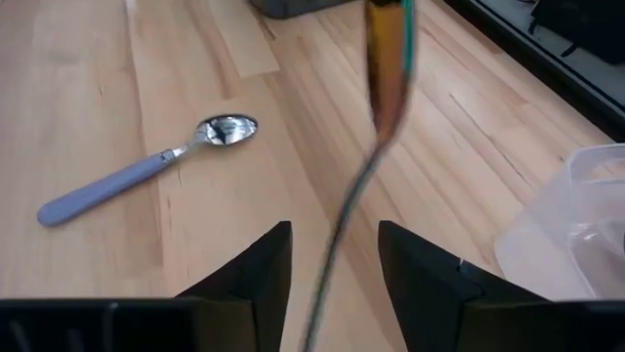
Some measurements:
> How far across, left or right, is the spoon at pixel <225, 130> from the jaws? Round it. Don't use digits.
Eight centimetres to the left.
> would 8.2 centimetres of forward travel leave the gripper short of the spoon at pixel <225, 130>
Yes.
